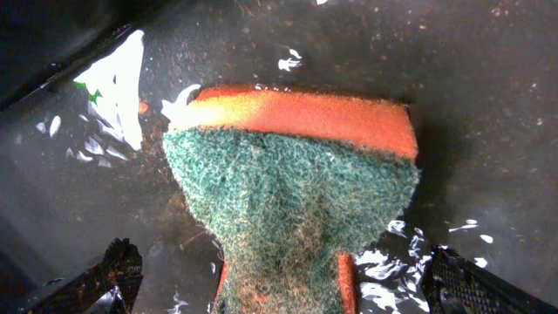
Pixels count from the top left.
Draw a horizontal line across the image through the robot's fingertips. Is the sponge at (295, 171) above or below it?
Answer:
above
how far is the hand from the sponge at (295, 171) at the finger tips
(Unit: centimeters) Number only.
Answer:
4
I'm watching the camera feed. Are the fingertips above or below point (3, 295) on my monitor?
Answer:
above
